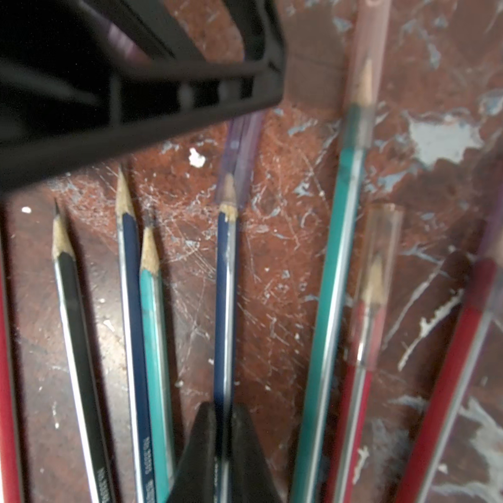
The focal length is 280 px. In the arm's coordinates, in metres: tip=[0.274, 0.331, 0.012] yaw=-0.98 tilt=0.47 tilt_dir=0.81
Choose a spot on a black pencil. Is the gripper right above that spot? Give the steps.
Black pencil: at (75, 304)
Where the gripper would land: (224, 409)
Gap right in the picture ~ -0.051 m
Gap up in the picture ~ 0.033 m
Picture right, in the arm's axes = (cos(yaw), sin(yaw)) = (cos(-0.98), sin(-0.98)) = (0.557, -0.830)
Picture up, in the arm's axes = (-sin(yaw), cos(yaw)) = (0.830, 0.557)
Move = gap right * picture right + gap up * picture up = -0.051 * (0.557, -0.830) + 0.033 * (0.830, 0.557) = (-0.001, 0.061) m
New position = tip + move = (0.274, 0.331) + (-0.001, 0.061) = (0.273, 0.392) m
Length of the move = sqrt((-0.001)**2 + 0.061**2) = 0.061 m
Lined up (within 0.02 m)? 0.061 >= 0.02, so no
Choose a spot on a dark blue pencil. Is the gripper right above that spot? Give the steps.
Dark blue pencil: at (226, 304)
Where the gripper would land: (224, 409)
Gap right in the picture ~ 0.001 m
Gap up in the picture ~ 0.034 m
Picture right, in the arm's axes = (cos(yaw), sin(yaw)) = (cos(-0.98), sin(-0.98)) = (0.557, -0.830)
Picture up, in the arm's axes = (-sin(yaw), cos(yaw)) = (0.830, 0.557)
Move = gap right * picture right + gap up * picture up = 0.001 * (0.557, -0.830) + 0.034 * (0.830, 0.557) = (0.029, 0.018) m
New position = tip + move = (0.274, 0.331) + (0.029, 0.018) = (0.303, 0.349) m
Length of the move = sqrt(0.029**2 + 0.018**2) = 0.034 m
Lined up (within 0.02 m)? 0.034 >= 0.02, so no
